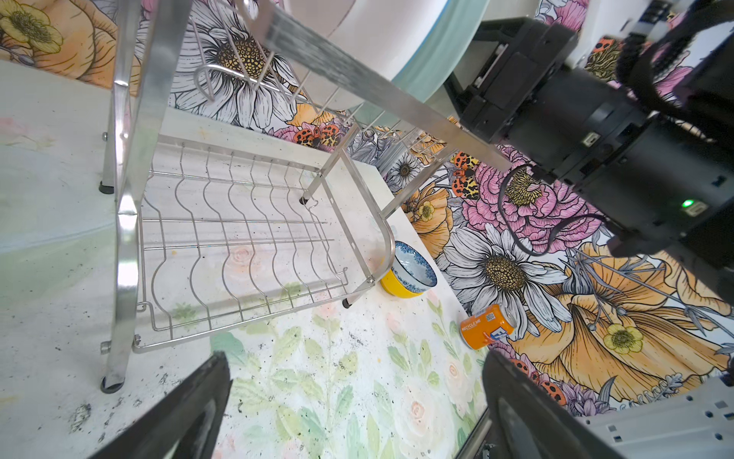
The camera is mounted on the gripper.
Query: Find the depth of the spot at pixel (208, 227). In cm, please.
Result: 39.0 centimetres
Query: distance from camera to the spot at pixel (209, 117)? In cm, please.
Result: 57.4 centimetres
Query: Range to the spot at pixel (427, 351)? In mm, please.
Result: 526 millimetres
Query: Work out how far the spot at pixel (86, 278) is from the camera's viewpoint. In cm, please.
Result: 27.1 centimetres
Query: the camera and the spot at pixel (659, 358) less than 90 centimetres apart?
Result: Yes
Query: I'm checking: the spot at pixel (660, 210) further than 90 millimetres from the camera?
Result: Yes
